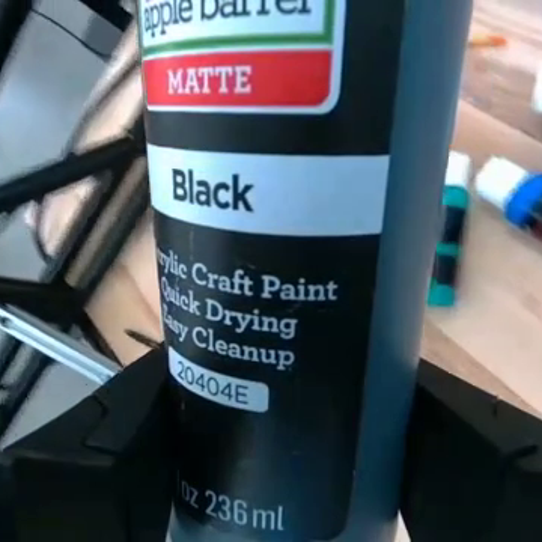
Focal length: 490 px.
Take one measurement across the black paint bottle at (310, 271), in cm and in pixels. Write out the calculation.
True size ≈ 3.8 cm
Edges: (160, 271), (428, 271)
Apparent size = 428 - 160 = 268 px
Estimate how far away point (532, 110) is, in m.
0.313
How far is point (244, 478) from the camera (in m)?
0.073
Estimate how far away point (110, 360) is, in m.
0.498
